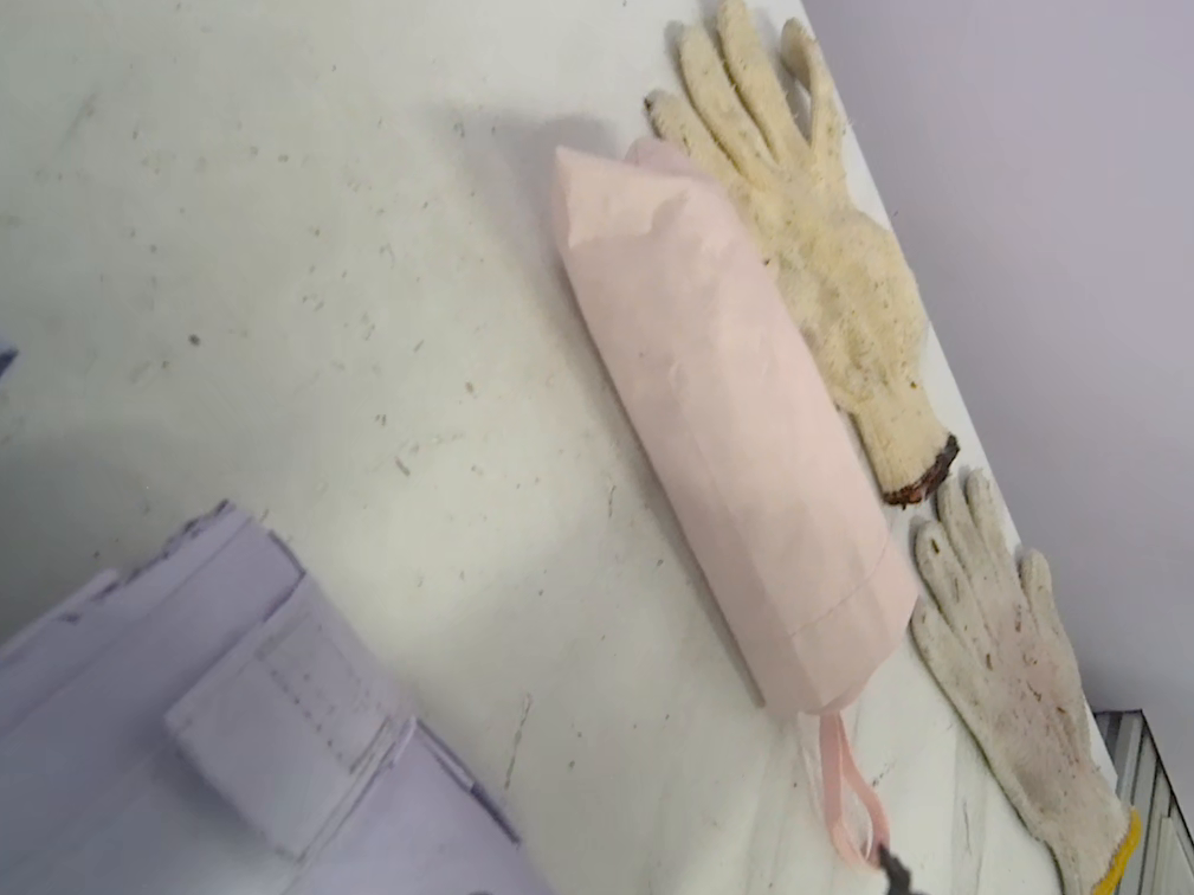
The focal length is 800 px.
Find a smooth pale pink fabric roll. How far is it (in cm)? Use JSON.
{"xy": [724, 398], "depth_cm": 23.2}
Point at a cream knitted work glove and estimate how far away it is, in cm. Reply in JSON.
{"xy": [836, 259], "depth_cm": 35.7}
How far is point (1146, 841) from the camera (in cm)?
52.8
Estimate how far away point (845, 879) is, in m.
0.287
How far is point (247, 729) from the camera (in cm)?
12.2
